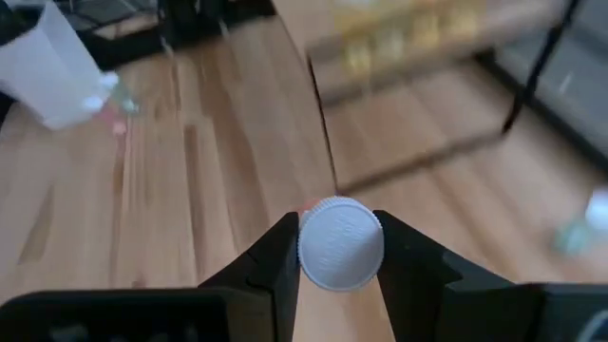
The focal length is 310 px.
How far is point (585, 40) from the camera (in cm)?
38.6
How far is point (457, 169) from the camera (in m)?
0.323
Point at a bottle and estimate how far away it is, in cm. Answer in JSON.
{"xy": [339, 243], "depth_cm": 8.8}
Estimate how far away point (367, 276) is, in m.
0.089
